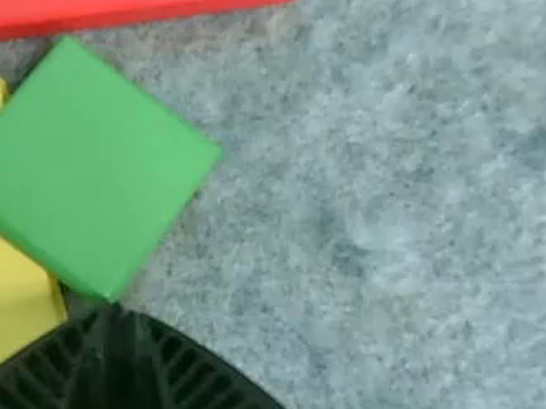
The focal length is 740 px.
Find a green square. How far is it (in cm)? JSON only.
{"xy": [83, 170], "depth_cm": 12.8}
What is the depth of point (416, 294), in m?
0.132
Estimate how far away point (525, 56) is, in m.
0.135
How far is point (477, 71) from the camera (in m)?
0.136
